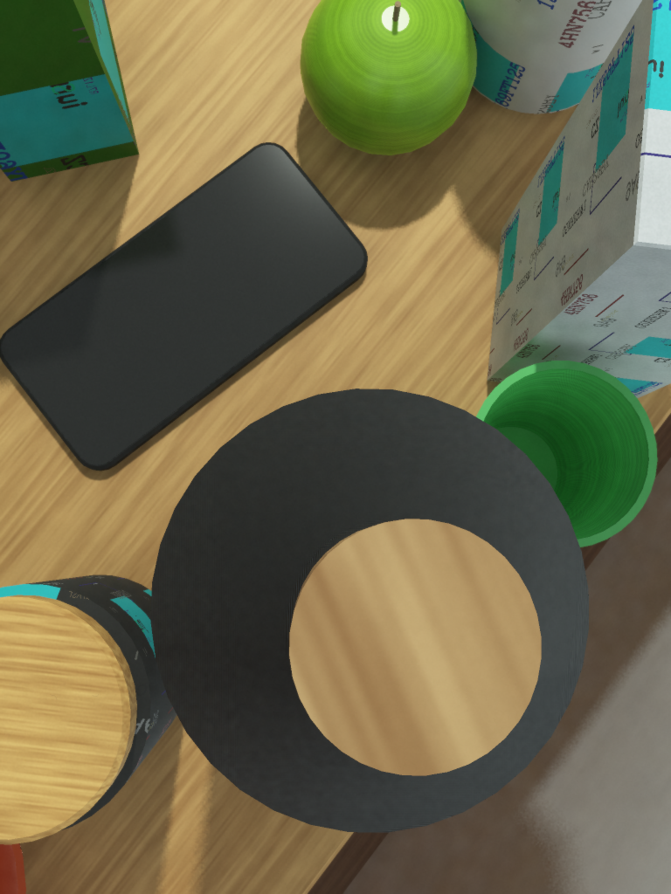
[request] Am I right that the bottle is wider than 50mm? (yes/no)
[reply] yes
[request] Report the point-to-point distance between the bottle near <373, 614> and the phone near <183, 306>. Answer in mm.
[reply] 330mm
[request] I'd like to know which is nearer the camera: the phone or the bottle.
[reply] the bottle
